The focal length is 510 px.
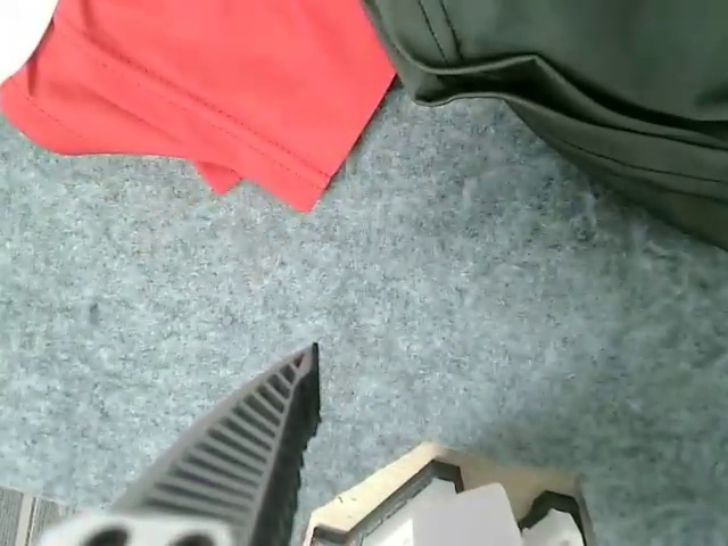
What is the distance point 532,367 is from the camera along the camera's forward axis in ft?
0.704

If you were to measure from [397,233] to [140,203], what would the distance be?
10.3cm

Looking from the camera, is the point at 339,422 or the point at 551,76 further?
the point at 339,422

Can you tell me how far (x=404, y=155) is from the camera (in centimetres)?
19.8

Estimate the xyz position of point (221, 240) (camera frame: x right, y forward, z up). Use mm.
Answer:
(-57, 207, 14)

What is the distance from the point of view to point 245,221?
20.4 cm

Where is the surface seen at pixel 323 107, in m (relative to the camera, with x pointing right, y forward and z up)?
(-0.013, 0.171, 0.056)

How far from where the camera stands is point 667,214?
0.189 m

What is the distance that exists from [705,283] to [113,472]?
26.7 centimetres

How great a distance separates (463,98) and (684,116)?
0.074 m

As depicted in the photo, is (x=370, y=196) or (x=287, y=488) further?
(x=370, y=196)

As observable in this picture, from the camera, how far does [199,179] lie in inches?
7.99

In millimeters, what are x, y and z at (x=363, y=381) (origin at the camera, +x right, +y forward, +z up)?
(1, 218, -45)

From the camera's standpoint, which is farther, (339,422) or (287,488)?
(339,422)

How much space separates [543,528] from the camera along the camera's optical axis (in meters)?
0.224

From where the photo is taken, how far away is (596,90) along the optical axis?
0.174 meters

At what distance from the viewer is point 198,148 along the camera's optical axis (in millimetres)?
180

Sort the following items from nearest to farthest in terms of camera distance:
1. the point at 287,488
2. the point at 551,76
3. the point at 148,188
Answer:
1. the point at 287,488
2. the point at 551,76
3. the point at 148,188

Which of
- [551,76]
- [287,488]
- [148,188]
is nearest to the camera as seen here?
[287,488]

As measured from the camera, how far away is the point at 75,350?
0.222m

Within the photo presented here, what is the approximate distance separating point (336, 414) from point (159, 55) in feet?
0.500

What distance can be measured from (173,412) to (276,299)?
70mm

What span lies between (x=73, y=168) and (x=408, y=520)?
0.655 feet
